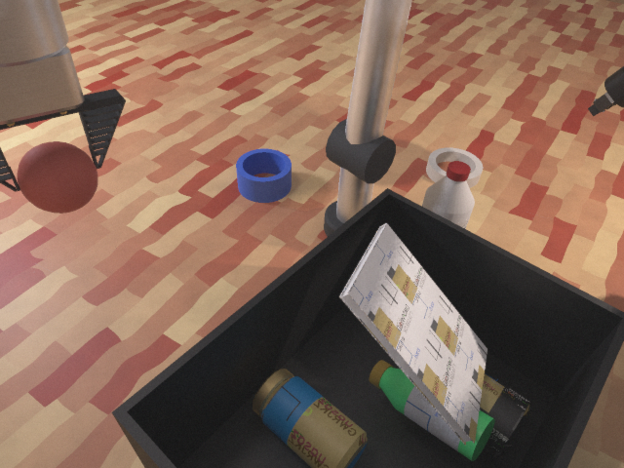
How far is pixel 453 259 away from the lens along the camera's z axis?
580 mm

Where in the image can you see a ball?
(58, 176)

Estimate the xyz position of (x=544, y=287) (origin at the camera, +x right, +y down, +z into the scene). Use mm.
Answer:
(255, 58, 512)

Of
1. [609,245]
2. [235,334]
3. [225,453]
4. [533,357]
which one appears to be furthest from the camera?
[609,245]

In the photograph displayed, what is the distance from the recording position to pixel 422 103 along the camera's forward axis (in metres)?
1.108

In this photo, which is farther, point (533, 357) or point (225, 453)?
point (533, 357)

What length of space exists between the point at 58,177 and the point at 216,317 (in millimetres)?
352

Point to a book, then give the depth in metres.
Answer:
(419, 331), 0.453 metres

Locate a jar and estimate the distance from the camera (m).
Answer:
(308, 422), 0.488 m

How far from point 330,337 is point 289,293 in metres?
0.153

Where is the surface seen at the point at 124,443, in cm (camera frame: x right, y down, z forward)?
(-21.3, 23.7, 53.0)

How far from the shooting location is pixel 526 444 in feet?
1.778

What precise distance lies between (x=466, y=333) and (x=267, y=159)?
0.504 metres

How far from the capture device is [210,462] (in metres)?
0.515

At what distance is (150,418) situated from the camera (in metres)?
0.417

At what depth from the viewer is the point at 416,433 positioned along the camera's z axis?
546 mm

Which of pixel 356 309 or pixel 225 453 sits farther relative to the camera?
pixel 225 453

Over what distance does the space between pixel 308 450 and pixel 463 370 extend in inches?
7.07

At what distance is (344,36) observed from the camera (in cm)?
137.7

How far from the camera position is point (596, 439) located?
55.2cm
